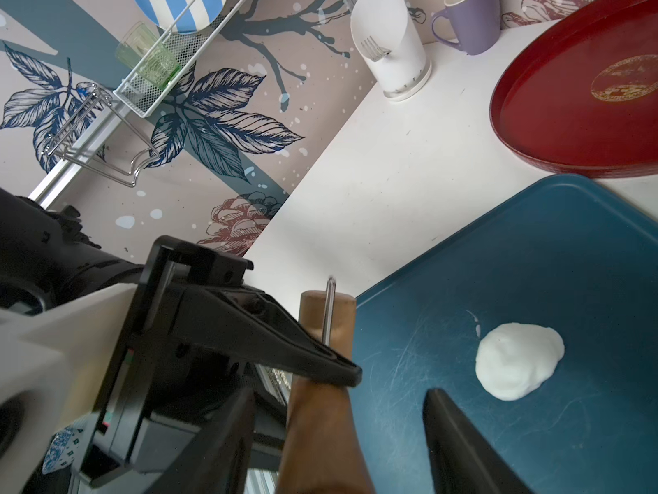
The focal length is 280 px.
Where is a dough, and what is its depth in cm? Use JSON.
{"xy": [518, 361], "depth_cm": 25.8}
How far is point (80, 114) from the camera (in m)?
0.51
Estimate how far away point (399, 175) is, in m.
0.51
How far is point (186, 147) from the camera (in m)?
0.63
